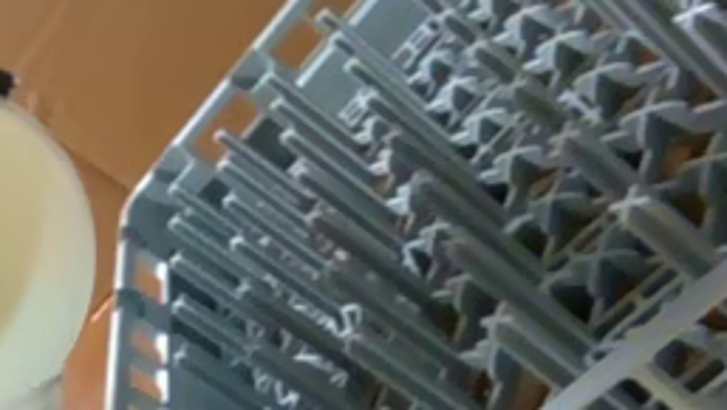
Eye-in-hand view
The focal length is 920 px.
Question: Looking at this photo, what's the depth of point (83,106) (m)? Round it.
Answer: 0.86m

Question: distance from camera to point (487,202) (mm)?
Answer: 486mm

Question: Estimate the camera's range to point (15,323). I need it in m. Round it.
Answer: 0.23m

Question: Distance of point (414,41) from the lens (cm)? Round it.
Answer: 68cm

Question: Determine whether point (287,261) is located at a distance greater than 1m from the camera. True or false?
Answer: False

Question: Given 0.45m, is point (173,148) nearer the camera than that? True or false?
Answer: False

